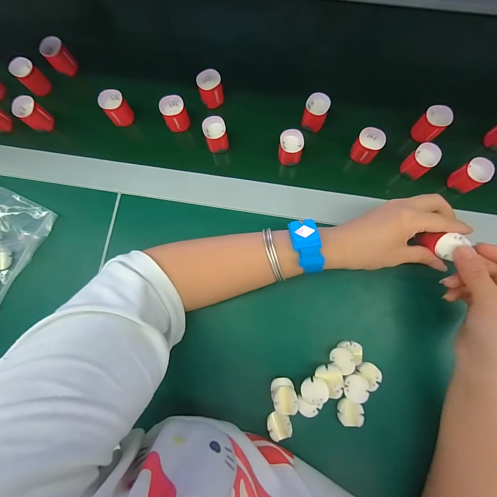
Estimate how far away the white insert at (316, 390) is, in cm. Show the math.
Edge pixels: (317, 378), (317, 406)
Actual size ≈ 3.0 cm
Size in pixels = 406 - 378 = 28 px
Focal length ≈ 270 px
Distance = focal length * actual size / size in pixels = 270 * 3.0 / 28 = 28.9 cm
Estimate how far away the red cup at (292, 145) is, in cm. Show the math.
Edge pixels: (293, 128), (289, 166)
Actual size ≈ 4.7 cm
Size in pixels = sqrt((293 - 289)^2 + (166 - 128)^2) = 38 px
Distance = focal length * actual size / size in pixels = 270 * 4.7 / 38 = 33.4 cm
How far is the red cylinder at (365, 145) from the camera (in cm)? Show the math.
Edge pixels: (378, 128), (358, 163)
Actual size ≈ 5.0 cm
Size in pixels = sqrt((378 - 358)^2 + (163 - 128)^2) = 40 px
Distance = focal length * actual size / size in pixels = 270 * 5.0 / 40 = 33.8 cm
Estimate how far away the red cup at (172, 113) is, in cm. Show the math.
Edge pixels: (167, 95), (180, 132)
Actual size ≈ 5.2 cm
Size in pixels = sqrt((180 - 167)^2 + (132 - 95)^2) = 39 px
Distance = focal length * actual size / size in pixels = 270 * 5.2 / 39 = 36.0 cm
